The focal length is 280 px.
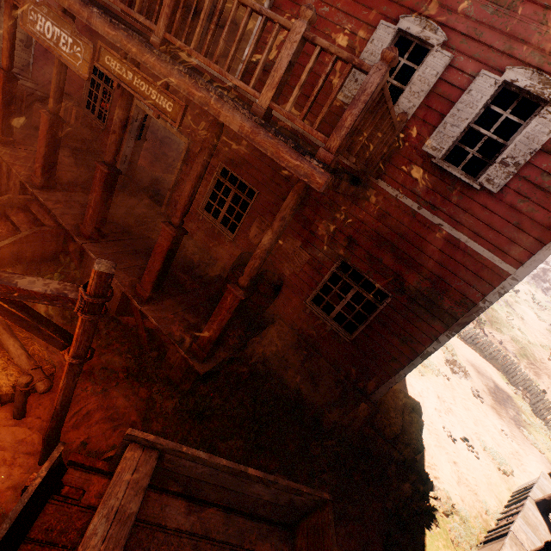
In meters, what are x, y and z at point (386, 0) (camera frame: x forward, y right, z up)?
(4.96, 2.01, 4.95)

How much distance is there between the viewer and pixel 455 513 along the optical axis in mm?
6574

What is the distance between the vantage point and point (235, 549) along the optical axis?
322 cm

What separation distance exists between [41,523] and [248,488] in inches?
81.7

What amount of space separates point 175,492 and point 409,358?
5002 mm

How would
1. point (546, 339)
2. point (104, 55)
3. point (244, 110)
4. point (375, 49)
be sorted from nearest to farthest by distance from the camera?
point (244, 110) → point (104, 55) → point (375, 49) → point (546, 339)

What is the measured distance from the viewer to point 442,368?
508 inches

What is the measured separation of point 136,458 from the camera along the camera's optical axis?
9.61 ft

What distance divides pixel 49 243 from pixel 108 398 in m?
3.60

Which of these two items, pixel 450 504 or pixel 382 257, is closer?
pixel 382 257

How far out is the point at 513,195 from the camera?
15.4ft

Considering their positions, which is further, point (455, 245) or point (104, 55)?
point (455, 245)

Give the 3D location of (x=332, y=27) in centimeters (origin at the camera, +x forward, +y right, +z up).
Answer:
(544, 113, 490)

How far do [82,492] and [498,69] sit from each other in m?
8.13

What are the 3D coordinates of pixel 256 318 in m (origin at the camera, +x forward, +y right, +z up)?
(6.82, -0.48, -1.06)

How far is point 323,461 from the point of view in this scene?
5.70m

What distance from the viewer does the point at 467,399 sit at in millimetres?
11727

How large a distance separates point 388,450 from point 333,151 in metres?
7.00

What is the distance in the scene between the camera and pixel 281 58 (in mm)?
2943

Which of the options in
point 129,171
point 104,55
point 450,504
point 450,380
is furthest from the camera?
point 450,380

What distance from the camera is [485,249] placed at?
5.01 metres

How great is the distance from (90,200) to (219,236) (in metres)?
3.08

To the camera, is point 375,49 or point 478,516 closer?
point 375,49
